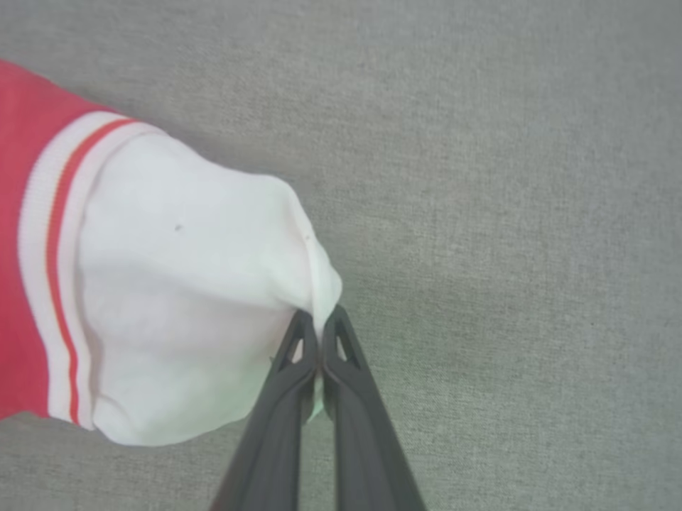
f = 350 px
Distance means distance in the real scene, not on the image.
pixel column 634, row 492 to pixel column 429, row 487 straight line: 10.2cm
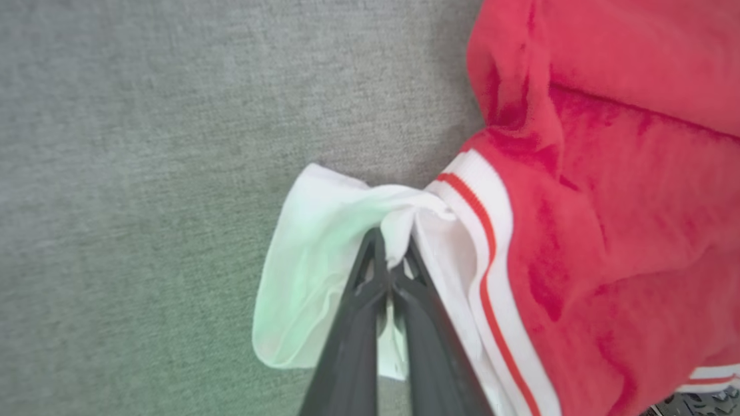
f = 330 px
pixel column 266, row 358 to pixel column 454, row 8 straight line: 15.1cm
